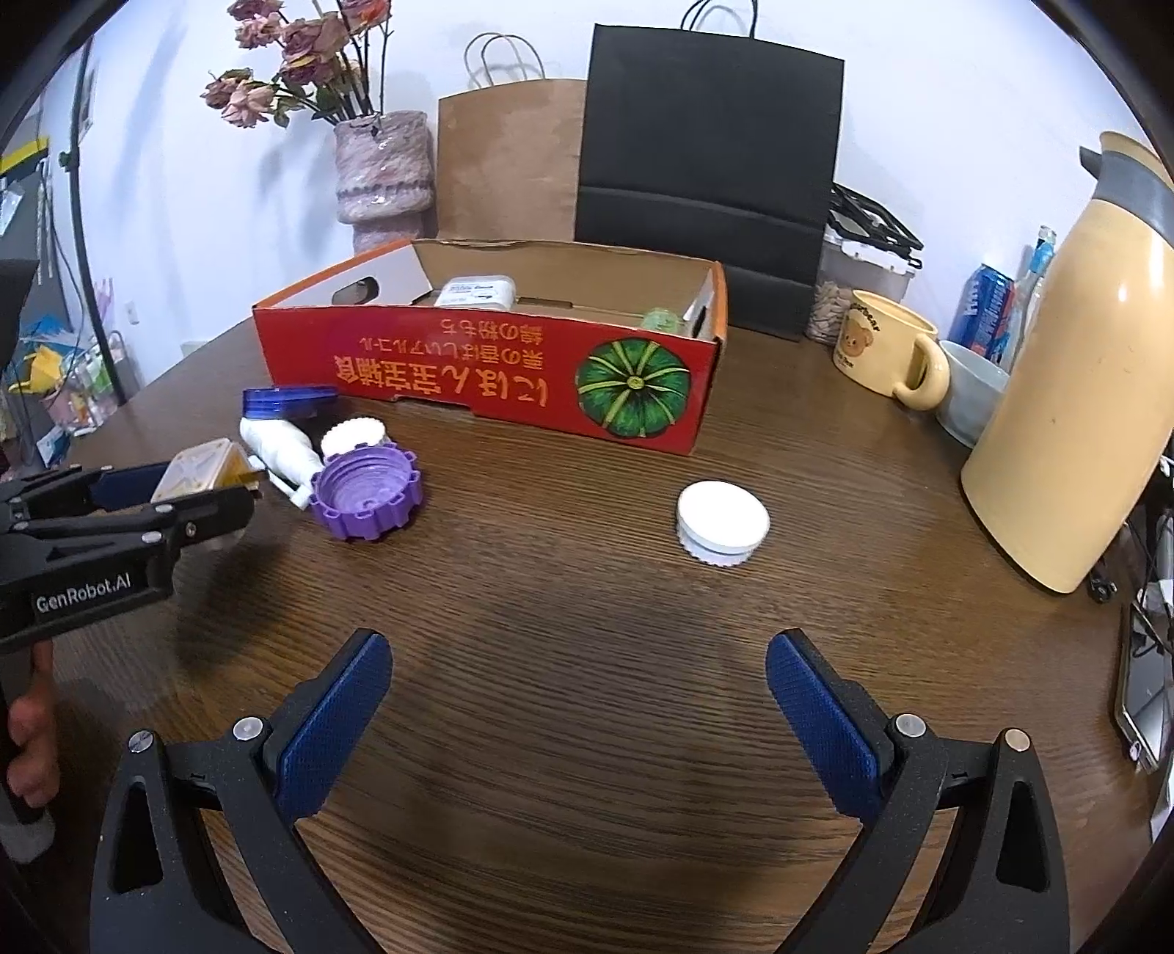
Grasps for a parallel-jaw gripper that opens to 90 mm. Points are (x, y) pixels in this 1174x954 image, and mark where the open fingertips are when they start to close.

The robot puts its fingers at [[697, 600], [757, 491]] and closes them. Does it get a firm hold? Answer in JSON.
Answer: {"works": true}

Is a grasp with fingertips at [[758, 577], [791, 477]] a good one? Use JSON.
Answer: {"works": false, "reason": "slips"}

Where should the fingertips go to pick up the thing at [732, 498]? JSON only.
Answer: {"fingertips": [[653, 507], [781, 556]]}

